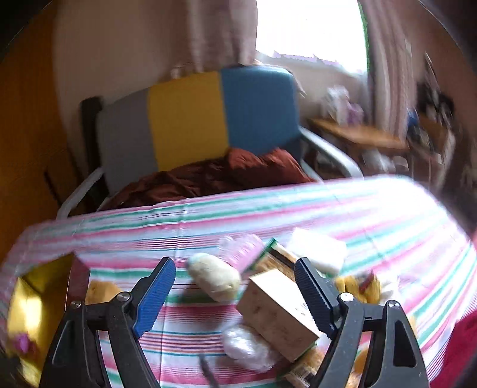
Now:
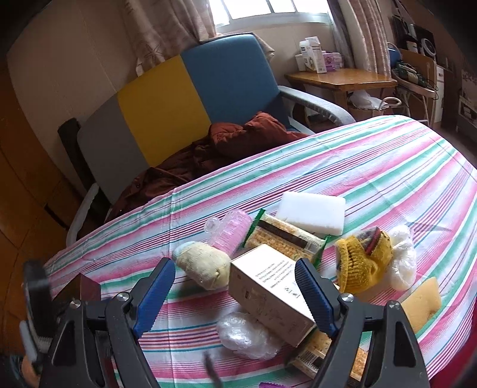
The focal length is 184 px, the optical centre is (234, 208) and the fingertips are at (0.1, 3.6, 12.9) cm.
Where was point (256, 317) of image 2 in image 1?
[259, 332]
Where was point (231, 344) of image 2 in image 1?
[235, 353]
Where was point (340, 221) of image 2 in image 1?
[340, 262]
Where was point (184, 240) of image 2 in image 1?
[193, 250]
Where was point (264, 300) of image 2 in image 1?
[274, 316]
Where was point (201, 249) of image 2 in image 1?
[217, 262]
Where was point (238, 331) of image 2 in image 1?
[244, 341]
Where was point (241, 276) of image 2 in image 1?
[258, 292]
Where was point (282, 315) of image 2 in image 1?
[289, 330]
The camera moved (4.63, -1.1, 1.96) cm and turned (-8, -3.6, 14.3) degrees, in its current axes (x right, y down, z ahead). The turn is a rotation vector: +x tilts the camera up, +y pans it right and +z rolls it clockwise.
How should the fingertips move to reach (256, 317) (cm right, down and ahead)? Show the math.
Match in image 1: (259, 332)
Lens distortion: too large to triangulate
Depth by eye ≈ 15.8 cm
Right of the camera ≈ 2.2 cm
Down from the camera ≈ 10.8 cm
From the fingertips = (right, down, depth) - fingertips = (2.2, 10.8, 15.8) - (0.1, 3.6, 12.9) = (2.1, 7.2, 2.9) cm
Is that point where the fingertips would close? no
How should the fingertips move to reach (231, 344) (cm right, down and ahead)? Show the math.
Match in image 1: (235, 353)
Lens distortion: too large to triangulate
Depth by eye ≈ 13.9 cm
Right of the camera ≈ -0.3 cm
Down from the camera ≈ 12.9 cm
From the fingertips = (right, down, depth) - fingertips = (-0.3, 12.9, 13.9) - (0.1, 3.6, 12.9) = (-0.4, 9.3, 1.0) cm
Is that point where the fingertips would close? no
